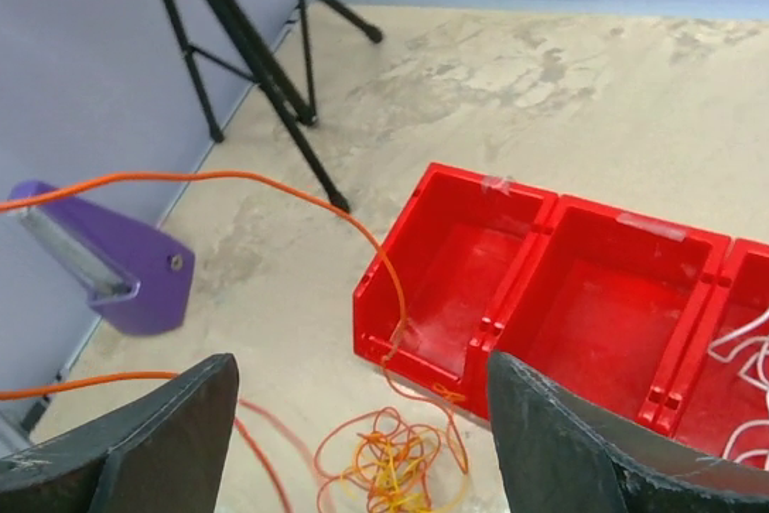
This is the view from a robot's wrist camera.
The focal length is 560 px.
<question>Swiping the black tripod near (265, 74) toward the gripper: right or left, from the camera's view?</question>
<answer>right</answer>
<question>If the camera turned toward the red plastic tray near (708, 402) and badly overshot, from which edge of the view would the red plastic tray near (708, 402) leave, left or right?</question>
<answer>left</answer>
